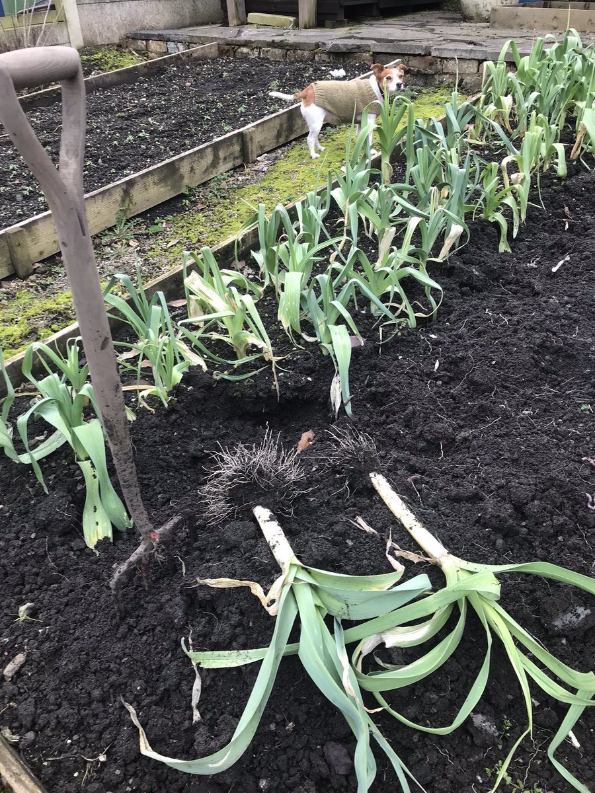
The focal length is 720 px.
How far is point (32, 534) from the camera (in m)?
1.48
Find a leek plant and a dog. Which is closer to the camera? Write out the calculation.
Leek plant: at (225, 316), depth ~ 165.6 cm
Dog: at (344, 100), depth ~ 283.1 cm
Compare the depths: 165.6 < 283.1
Closer to the camera: leek plant
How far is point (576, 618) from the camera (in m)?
1.34
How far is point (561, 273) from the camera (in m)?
1.96
